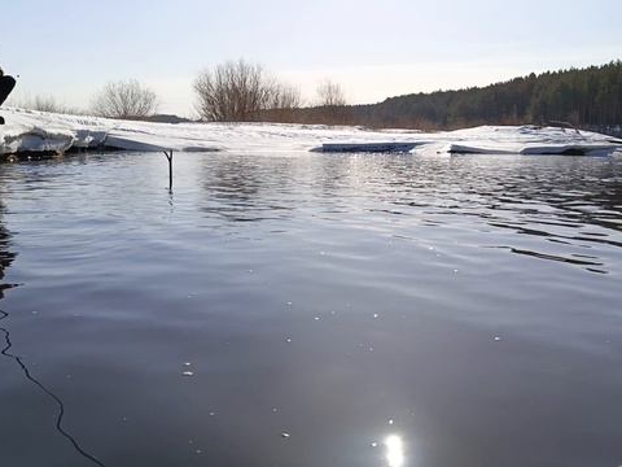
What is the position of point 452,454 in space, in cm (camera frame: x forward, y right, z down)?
(209, 46, 72)

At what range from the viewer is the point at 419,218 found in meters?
7.68

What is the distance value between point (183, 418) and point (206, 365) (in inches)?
20.7

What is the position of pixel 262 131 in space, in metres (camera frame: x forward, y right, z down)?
(35.82, -2.71, -5.69)

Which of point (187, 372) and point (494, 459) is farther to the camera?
point (187, 372)

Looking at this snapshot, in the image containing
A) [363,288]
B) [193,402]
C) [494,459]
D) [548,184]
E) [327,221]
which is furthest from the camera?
[548,184]

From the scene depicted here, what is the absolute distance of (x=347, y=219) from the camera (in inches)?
296

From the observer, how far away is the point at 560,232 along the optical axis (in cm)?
685

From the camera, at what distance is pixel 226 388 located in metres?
2.59

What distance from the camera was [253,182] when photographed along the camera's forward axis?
12.5 metres

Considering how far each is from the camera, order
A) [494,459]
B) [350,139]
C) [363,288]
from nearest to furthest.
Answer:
[494,459] → [363,288] → [350,139]

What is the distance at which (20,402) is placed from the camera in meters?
2.40

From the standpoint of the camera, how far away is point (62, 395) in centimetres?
248

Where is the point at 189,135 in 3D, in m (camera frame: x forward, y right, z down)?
(30.29, -5.72, -4.62)

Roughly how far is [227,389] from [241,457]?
54 centimetres

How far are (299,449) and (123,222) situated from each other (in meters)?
5.14

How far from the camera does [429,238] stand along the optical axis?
20.6ft

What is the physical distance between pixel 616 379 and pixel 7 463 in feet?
7.85

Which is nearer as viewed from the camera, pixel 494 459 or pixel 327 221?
pixel 494 459

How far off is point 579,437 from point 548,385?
463 millimetres

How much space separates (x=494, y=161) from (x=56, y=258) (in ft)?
67.4

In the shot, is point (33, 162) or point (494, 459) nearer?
point (494, 459)

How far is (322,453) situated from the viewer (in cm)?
209
